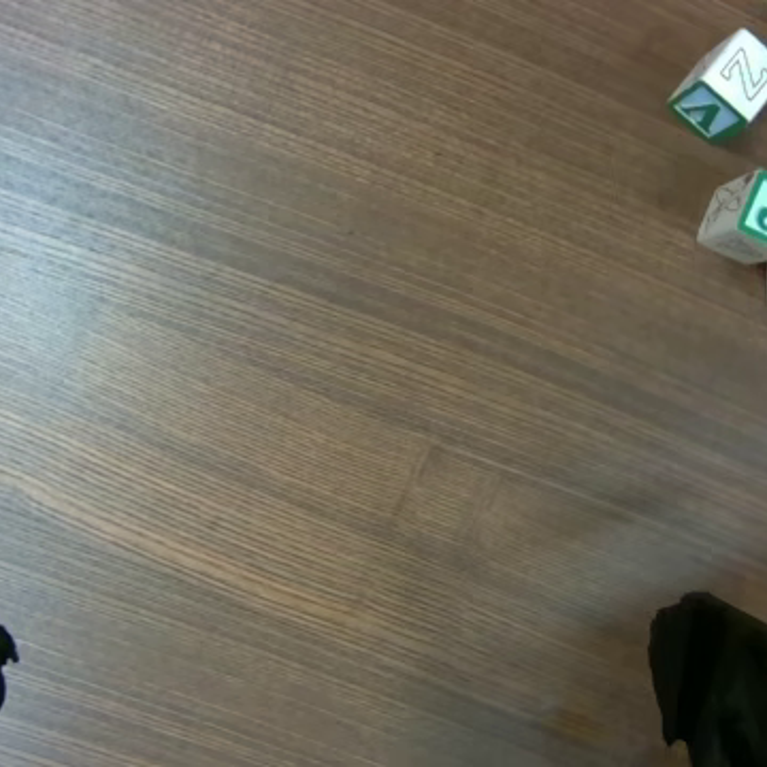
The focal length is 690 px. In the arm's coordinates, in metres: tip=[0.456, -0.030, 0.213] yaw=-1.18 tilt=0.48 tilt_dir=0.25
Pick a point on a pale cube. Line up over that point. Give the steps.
Pale cube: pixel (736, 77)
Spot straight below the gripper: (300, 465)
Offset right in the image ≈ 0.190 m
Offset up in the image ≈ 0.176 m
Image right, in the arm's axes = (cos(yaw), sin(yaw)) = (cos(-1.18), sin(-1.18)) = (0.381, -0.925)
Image up, in the arm's axes = (-sin(yaw), cos(yaw)) = (0.925, 0.381)
Move = offset right · image right + offset up · image up = 0.190 · (0.381, -0.925) + 0.176 · (0.925, 0.381) = (0.235, -0.109) m
Target = tip + move = (0.456, -0.030) + (0.235, -0.109) = (0.691, -0.139) m
Distance to move = √(0.235² + (-0.109)²) = 0.259 m
Lined up before the move (within 0.02 m)? 0.259 ≥ 0.02, so no
